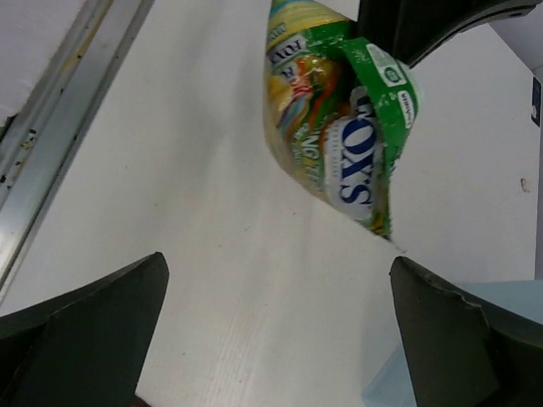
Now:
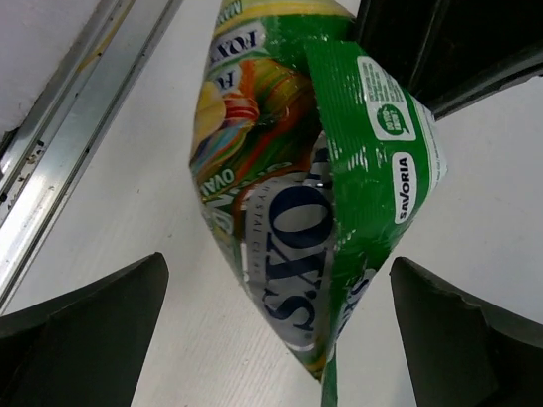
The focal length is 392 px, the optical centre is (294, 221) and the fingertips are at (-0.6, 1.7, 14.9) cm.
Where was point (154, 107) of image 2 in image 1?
[131, 100]
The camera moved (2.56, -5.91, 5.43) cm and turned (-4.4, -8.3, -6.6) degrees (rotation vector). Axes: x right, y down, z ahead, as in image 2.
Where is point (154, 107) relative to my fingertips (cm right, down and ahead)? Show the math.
In image 1: (131, 100)
Lens distortion: small
Without the rotation = (131, 100) rotated by (4.4, 8.3, 6.6) degrees = (207, 58)
Parallax in x = 207 - 154 = 53 px
Pixels from centre = 207 - 294 = -87 px
Depth = (focal length · move right - pixels from centre · move ahead) / parallax = (392 · 2.56 - (-87) · 5.43) / 53 = (1003.52 - (-472.41)) / 53 = 1475.93 / 53 = 27.8 cm
Right of the camera = (x - centre x) · depth / focal length = (154 - 294) · 27.8 / 392 = -9.9 cm
Down from the camera = (y - centre y) · depth / focal length = (107 - 221) · 27.8 / 392 = -8.1 cm
From the fingertips = (right, down, depth) - fingertips = (-9.9, -8.1, 27.8) - (-0.6, 1.7, 14.9) = (-9.3, -9.8, 12.9) cm
Between the fingers? no
